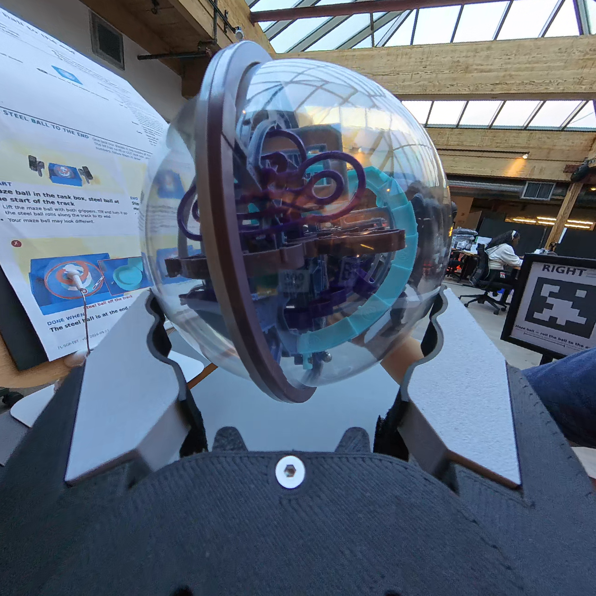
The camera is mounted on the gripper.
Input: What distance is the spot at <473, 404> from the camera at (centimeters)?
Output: 6.6 centimeters
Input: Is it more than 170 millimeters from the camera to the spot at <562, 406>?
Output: yes
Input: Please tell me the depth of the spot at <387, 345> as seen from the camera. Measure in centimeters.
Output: 10.5 centimeters
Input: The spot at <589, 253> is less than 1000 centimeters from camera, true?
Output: yes
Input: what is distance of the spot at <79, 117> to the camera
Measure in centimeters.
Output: 29.9 centimeters
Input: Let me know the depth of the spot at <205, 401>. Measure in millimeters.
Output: 410 millimeters
